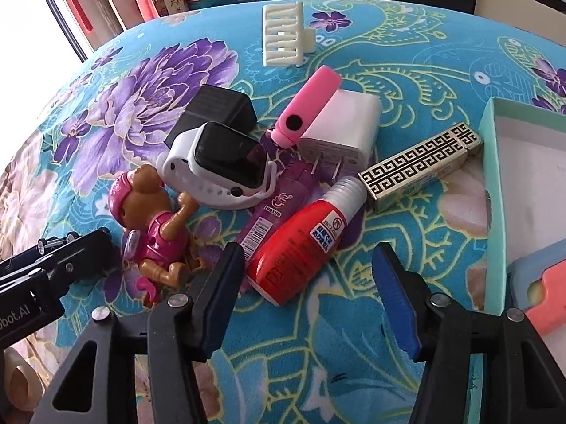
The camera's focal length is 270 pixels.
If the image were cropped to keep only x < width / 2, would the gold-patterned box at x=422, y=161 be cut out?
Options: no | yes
yes
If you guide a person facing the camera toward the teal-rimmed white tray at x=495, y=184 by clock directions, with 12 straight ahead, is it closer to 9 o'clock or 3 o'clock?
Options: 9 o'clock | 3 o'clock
9 o'clock
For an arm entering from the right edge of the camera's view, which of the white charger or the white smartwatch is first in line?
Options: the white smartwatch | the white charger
the white charger
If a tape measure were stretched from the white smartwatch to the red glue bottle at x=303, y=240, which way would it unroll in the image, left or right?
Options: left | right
right
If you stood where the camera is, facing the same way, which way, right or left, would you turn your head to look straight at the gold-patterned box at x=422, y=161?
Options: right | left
right
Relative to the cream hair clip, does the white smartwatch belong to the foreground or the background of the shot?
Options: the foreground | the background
the foreground
